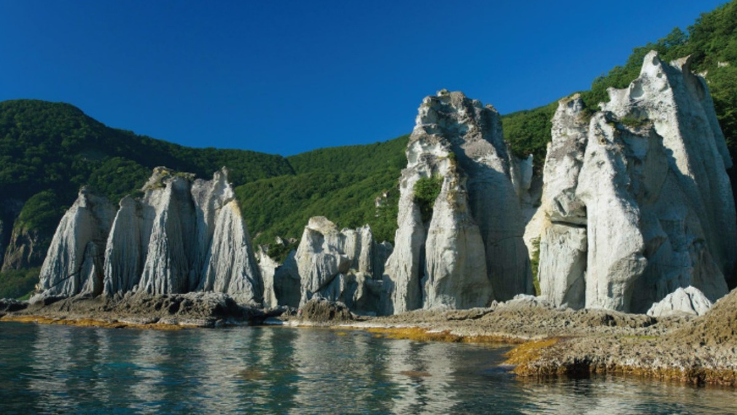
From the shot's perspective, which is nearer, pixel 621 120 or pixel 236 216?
pixel 621 120

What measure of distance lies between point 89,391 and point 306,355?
7.59 metres

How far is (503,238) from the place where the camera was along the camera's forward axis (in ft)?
114

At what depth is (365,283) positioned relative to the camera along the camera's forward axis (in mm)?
42594

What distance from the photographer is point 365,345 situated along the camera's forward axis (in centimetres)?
2152

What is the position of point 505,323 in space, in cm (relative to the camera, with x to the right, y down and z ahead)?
(534, 451, 2430)

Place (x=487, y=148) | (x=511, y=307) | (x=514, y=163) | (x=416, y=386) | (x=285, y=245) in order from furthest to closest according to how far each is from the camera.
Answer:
(x=285, y=245), (x=514, y=163), (x=487, y=148), (x=511, y=307), (x=416, y=386)

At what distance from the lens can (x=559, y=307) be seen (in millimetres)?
24969

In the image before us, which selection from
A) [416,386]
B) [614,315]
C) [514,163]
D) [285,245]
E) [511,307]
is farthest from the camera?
[285,245]

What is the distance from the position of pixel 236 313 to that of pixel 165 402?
2344 cm

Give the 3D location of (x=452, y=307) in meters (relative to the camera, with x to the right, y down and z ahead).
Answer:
(4.36, 5.14, 32.09)

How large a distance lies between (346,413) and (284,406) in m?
1.21

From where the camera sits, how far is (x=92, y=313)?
35.1 metres

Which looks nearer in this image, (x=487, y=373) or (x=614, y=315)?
(x=487, y=373)

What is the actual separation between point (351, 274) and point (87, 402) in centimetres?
3210

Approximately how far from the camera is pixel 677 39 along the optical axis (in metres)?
56.0

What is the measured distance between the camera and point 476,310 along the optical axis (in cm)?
2728

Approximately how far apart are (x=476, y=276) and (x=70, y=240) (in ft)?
83.4

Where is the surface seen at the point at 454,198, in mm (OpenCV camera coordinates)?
(4464, -448, 32375)

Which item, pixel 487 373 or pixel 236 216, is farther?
pixel 236 216

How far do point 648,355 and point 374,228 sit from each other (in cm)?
5044

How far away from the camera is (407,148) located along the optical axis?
38.6 metres

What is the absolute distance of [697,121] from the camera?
32.8m
